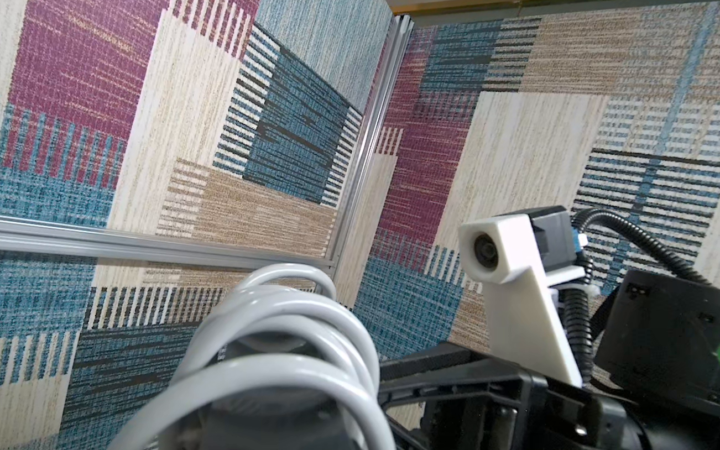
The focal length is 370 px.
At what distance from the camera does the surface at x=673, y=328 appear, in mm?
240 millimetres.

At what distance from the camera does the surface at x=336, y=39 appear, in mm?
733 millimetres.

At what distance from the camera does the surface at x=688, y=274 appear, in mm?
266 millimetres.

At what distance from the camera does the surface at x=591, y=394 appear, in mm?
194 millimetres.

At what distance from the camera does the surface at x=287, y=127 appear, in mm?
674 millimetres.

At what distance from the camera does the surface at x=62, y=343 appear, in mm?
398 millimetres.

